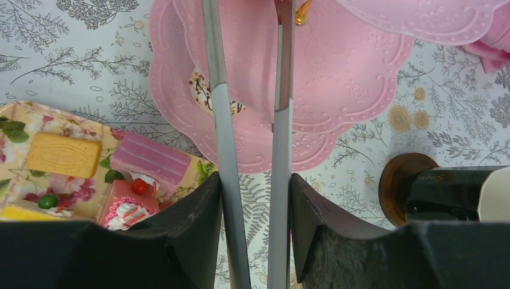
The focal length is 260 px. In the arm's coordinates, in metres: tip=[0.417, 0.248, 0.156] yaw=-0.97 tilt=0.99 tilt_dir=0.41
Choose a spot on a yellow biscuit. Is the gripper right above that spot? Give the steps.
Yellow biscuit: at (61, 155)
Going straight down, the gripper lands at: (256, 179)
Gap right in the image ≈ -0.153 m
Gap up in the image ≈ 0.020 m
Image right, in the arm's axes = (cos(yaw), sin(yaw)) = (cos(-0.97), sin(-0.97)) = (0.565, -0.825)
Image up, in the arm's axes = (-sin(yaw), cos(yaw)) = (0.825, 0.565)
Move = gap right · image right + gap up · image up = -0.153 · (0.565, -0.825) + 0.020 · (0.825, 0.565) = (-0.070, 0.138) m
Goal = tip + move = (0.417, 0.248) + (-0.070, 0.138) = (0.347, 0.386) m
Length of the move = √((-0.070)² + 0.138²) = 0.155 m
Lined up (within 0.02 m)? 0.155 ≥ 0.02, so no
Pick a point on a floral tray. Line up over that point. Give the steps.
Floral tray: at (27, 117)
Going straight down, the gripper lands at: (256, 179)
Gap right in the image ≈ -0.186 m
Gap up in the image ≈ 0.056 m
Image right, in the arm's axes = (cos(yaw), sin(yaw)) = (cos(-0.97), sin(-0.97)) = (0.565, -0.825)
Image up, in the arm's axes = (-sin(yaw), cos(yaw)) = (0.825, 0.565)
Move = gap right · image right + gap up · image up = -0.186 · (0.565, -0.825) + 0.056 · (0.825, 0.565) = (-0.059, 0.185) m
Goal = tip + move = (0.417, 0.248) + (-0.059, 0.185) = (0.358, 0.433) m
Length of the move = √((-0.059)² + 0.185²) = 0.194 m
Lined up before the move (within 0.02 m)? 0.194 ≥ 0.02, so no
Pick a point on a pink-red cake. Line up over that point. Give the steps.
Pink-red cake: at (128, 208)
Going straight down, the gripper lands at: (256, 179)
Gap right in the image ≈ -0.085 m
Gap up in the image ≈ -0.025 m
Image right, in the arm's axes = (cos(yaw), sin(yaw)) = (cos(-0.97), sin(-0.97)) = (0.565, -0.825)
Image up, in the arm's axes = (-sin(yaw), cos(yaw)) = (0.825, 0.565)
Move = gap right · image right + gap up · image up = -0.085 · (0.565, -0.825) + (-0.025) · (0.825, 0.565) = (-0.069, 0.056) m
Goal = tip + move = (0.417, 0.248) + (-0.069, 0.056) = (0.348, 0.304) m
Length of the move = √((-0.069)² + 0.056²) = 0.089 m
Lined up before the move (within 0.02 m)? 0.089 ≥ 0.02, so no
